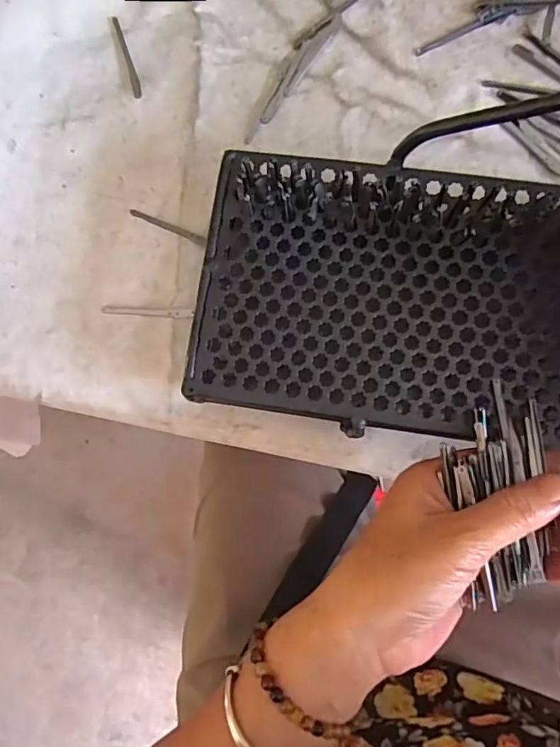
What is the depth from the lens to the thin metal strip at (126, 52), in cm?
38.3
